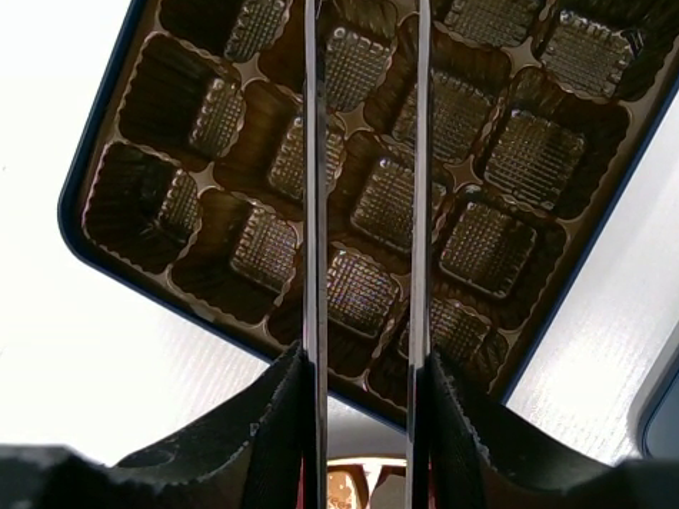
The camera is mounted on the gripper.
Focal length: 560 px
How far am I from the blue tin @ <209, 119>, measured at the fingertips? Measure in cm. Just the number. 15.8
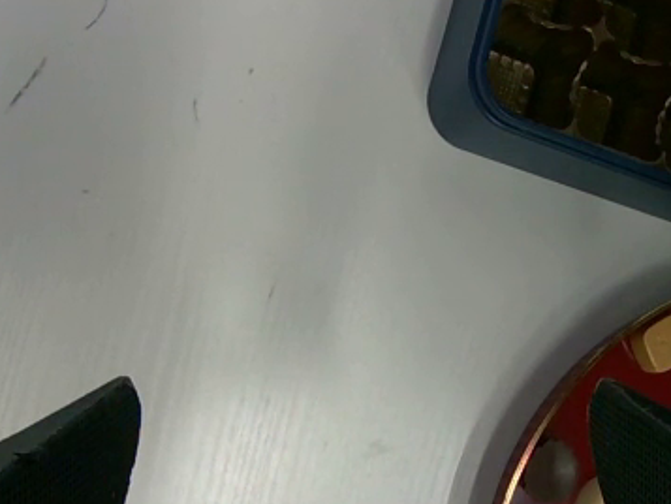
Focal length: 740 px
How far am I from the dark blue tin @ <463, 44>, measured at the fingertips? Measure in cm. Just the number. 19.4
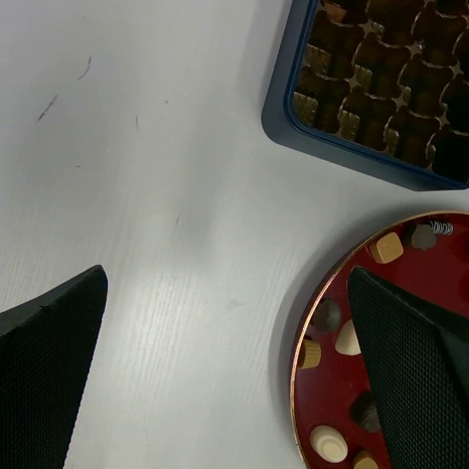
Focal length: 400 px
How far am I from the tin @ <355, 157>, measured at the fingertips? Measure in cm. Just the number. 20.0
